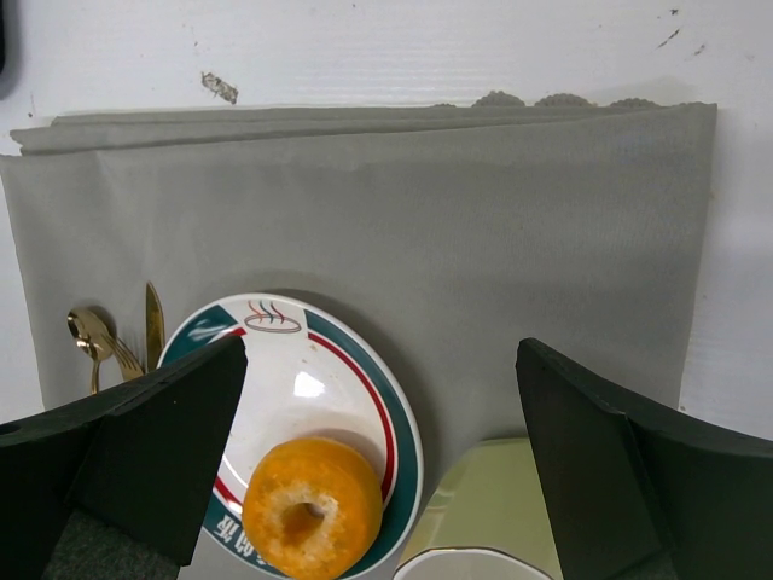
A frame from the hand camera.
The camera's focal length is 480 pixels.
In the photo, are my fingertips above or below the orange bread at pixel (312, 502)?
above
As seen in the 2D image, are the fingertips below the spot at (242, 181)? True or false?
true
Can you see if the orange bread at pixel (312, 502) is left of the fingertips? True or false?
true
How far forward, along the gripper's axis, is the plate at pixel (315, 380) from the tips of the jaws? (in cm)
about 7.0 cm
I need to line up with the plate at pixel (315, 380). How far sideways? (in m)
0.047 m to the left
